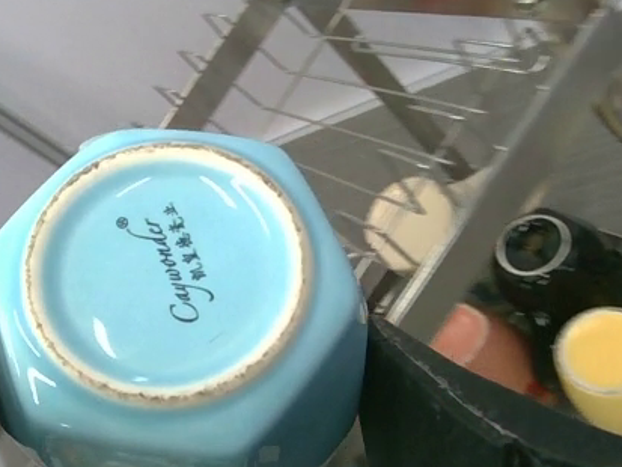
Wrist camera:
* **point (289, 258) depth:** 10.6 cm.
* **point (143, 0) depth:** 78.4 cm.
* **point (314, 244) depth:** 10.9 cm.
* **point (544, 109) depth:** 26.9 cm.
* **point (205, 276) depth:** 10.3 cm.
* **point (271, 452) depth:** 10.3 cm.
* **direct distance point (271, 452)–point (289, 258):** 3.1 cm.
